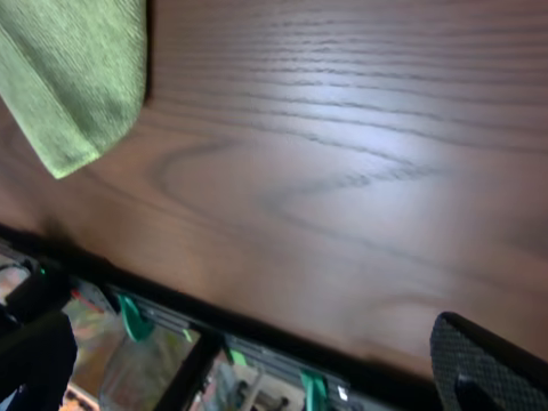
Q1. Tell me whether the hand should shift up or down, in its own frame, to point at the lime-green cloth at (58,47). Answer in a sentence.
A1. It's up.

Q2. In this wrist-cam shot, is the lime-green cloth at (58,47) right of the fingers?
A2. no

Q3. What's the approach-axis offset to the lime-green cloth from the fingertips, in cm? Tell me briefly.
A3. Something like 14.6 cm.

